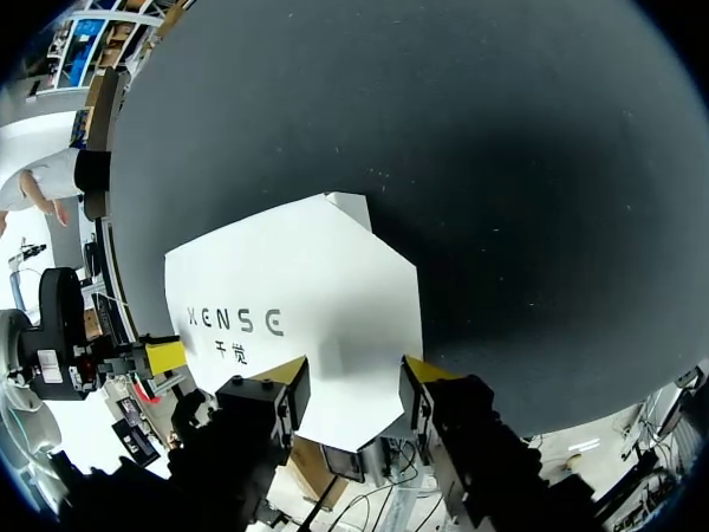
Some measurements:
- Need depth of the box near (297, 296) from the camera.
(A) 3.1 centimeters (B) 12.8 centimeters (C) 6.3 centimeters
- (B)
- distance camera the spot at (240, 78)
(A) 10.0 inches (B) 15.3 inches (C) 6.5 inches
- (C)
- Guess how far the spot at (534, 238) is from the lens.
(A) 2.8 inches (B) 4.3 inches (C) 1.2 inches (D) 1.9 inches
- (B)
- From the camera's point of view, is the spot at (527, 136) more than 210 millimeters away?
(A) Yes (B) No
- (B)
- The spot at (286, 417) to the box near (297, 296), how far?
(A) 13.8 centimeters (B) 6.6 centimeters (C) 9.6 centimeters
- (B)
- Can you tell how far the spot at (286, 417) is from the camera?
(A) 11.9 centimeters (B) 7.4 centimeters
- (B)
